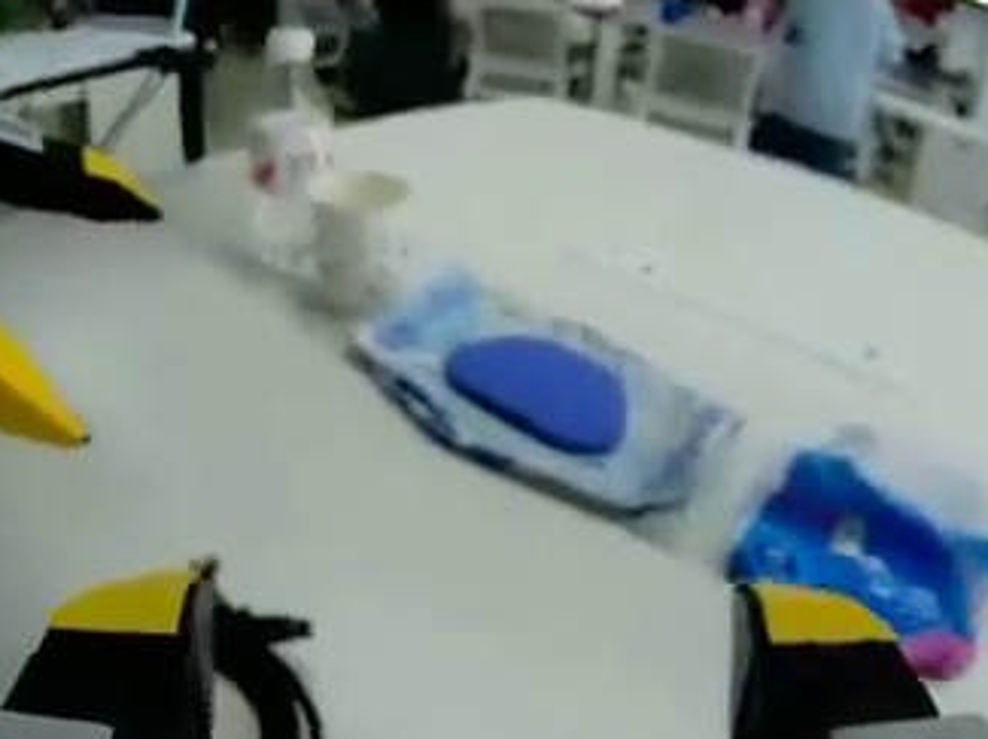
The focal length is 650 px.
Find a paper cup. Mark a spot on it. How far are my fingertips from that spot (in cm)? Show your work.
Where the fingertips would meet: at (514, 565), depth: about 12.8 cm
Paper cup: at (354, 238), depth: about 38.8 cm
Forward = object depth - fingertip depth = 38.8 - 12.8 = 26.0 cm
Right of the fingertips: about -7.6 cm
Down from the fingertips: about -9.4 cm
Total distance = sqrt(forward^2 + right^2 + down^2) = sqrt(26.0^2 + (-7.6)^2 + (-9.4)^2) = 28.7 cm
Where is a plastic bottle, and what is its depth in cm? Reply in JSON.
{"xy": [293, 111], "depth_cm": 42.5}
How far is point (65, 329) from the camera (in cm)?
37.9
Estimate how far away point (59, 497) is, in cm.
25.4
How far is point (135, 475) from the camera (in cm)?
27.7
